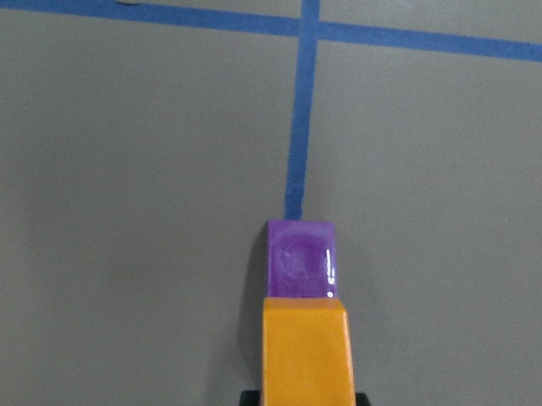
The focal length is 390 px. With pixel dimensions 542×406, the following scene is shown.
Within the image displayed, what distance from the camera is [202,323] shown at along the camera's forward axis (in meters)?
0.202

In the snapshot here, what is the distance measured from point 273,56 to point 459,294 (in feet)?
0.526

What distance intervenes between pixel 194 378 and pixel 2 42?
0.200m

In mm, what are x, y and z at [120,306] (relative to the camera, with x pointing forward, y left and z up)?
(201, 78, -54)

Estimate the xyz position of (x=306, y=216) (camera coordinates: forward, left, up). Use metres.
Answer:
(0.206, -0.018, -0.008)

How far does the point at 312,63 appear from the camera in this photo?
207mm

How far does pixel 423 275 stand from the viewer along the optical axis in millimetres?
208

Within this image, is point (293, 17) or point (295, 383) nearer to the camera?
point (295, 383)

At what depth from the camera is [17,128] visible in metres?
0.200

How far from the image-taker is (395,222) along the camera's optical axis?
208 millimetres

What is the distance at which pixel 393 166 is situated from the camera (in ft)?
0.683

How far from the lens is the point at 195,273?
0.203 m

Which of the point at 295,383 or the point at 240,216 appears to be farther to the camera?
the point at 240,216

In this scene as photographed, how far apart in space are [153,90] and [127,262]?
9.0 centimetres

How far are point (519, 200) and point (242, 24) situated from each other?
0.575 ft

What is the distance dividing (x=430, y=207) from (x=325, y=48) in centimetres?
10.1

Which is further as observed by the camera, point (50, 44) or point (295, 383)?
point (50, 44)

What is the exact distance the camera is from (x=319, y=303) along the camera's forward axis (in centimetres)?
15.3

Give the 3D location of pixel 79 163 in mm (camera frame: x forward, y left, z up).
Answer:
(201, 99, 20)

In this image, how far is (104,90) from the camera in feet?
0.665

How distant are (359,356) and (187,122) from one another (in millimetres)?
152
